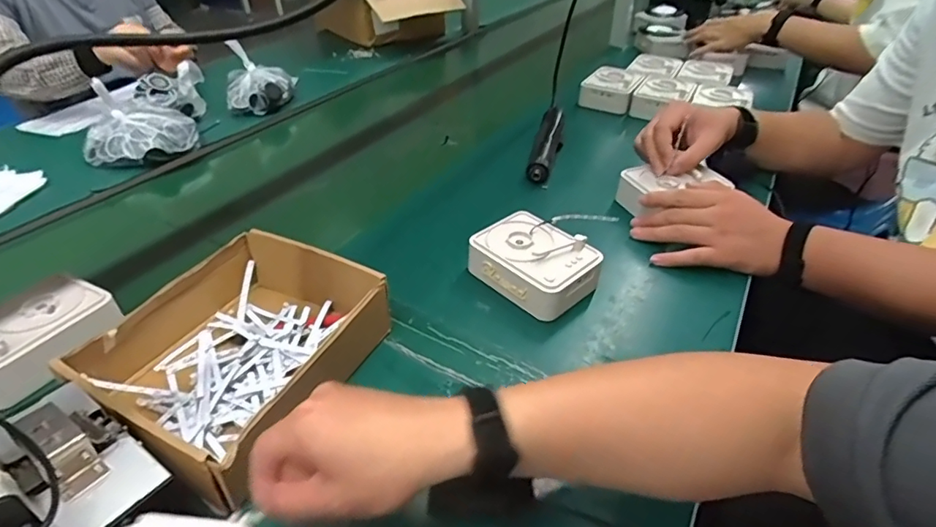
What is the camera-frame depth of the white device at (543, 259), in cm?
57.3
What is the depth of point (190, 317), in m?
0.411
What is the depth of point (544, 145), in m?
0.786
